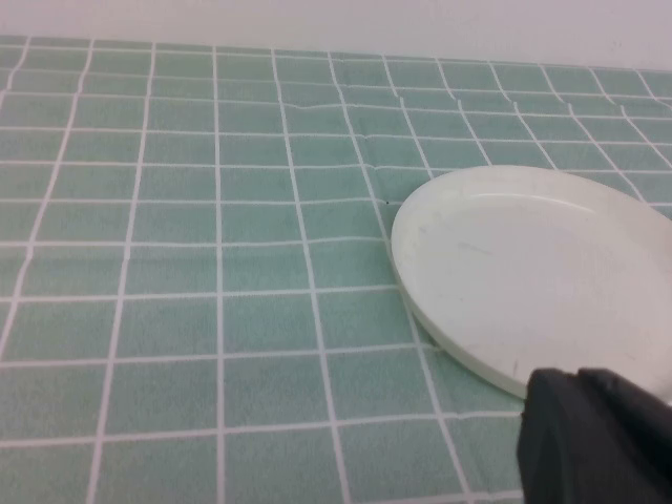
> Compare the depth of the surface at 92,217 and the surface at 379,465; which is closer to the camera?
The surface at 379,465.
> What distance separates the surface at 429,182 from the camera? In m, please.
About 0.415 m.
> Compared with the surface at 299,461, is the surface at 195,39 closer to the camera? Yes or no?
No.
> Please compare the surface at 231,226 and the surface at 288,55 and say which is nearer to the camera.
The surface at 231,226.
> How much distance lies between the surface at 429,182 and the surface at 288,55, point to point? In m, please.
About 0.239 m.
